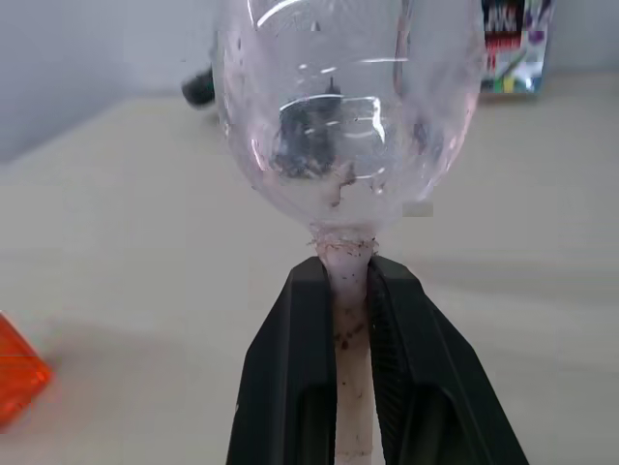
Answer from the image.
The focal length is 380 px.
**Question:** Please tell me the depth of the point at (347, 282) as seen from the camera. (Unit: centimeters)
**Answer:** Its depth is about 8.6 centimeters.

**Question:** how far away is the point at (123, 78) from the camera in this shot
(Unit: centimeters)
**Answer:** About 78.6 centimeters from the camera.

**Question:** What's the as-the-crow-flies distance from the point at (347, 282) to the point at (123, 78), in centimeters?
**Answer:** roughly 86.7 centimeters

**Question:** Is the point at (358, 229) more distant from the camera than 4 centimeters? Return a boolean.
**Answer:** true

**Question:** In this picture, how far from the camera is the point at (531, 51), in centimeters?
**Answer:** It's 39.7 centimeters away.

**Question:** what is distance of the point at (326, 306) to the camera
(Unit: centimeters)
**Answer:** 7.2 centimeters, roughly.

